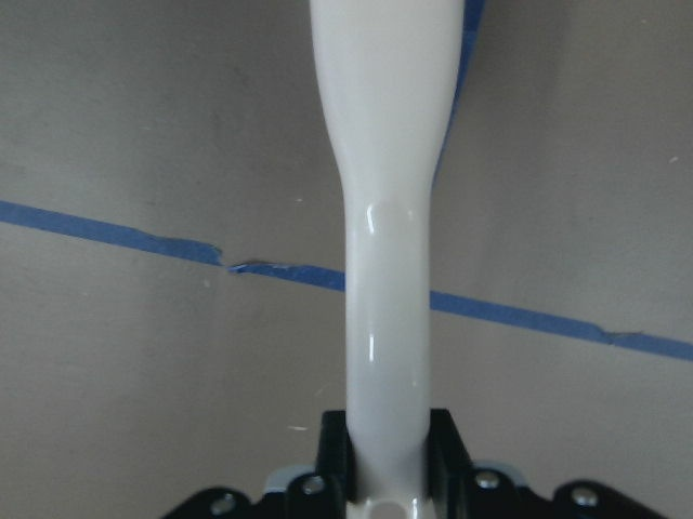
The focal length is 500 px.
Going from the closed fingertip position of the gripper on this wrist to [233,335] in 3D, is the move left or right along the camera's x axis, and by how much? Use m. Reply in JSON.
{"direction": "left", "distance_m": 0.070}

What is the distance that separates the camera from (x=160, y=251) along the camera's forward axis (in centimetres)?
23.3

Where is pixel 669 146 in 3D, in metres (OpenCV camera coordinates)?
(0.138, -0.048, 0.217)

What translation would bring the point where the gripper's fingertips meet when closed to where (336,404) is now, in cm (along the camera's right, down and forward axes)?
(-2.0, 1.8, 10.4)

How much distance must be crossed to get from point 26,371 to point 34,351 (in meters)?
0.013

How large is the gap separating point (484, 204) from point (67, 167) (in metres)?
0.185

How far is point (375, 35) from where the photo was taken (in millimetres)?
130

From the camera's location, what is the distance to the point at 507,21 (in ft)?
0.647

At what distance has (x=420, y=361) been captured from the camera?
0.460ft

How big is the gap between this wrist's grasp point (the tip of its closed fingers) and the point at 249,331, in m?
0.110

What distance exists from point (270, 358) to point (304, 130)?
115 mm

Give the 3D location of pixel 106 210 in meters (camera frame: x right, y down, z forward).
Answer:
(-0.111, -0.021, 0.226)

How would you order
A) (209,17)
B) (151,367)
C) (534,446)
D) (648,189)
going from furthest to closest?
(534,446) → (151,367) → (648,189) → (209,17)

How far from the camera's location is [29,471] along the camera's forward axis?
27.9cm

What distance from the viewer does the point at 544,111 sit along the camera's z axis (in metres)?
0.211

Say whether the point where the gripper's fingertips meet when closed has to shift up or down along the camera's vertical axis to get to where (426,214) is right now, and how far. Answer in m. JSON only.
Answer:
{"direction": "up", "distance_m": 0.072}

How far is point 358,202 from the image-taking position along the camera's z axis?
5.48 inches

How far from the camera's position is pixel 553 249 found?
0.234m

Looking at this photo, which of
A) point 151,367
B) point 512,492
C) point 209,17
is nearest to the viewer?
point 512,492

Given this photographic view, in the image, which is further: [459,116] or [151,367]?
[151,367]

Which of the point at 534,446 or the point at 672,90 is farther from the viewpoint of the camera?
the point at 534,446

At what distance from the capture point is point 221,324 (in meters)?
0.247

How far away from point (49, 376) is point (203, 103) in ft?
0.539

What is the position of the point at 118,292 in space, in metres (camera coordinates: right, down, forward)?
(-0.112, 0.017, 0.240)

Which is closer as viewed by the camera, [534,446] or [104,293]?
[104,293]

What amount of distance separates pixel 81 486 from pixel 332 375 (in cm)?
16.1
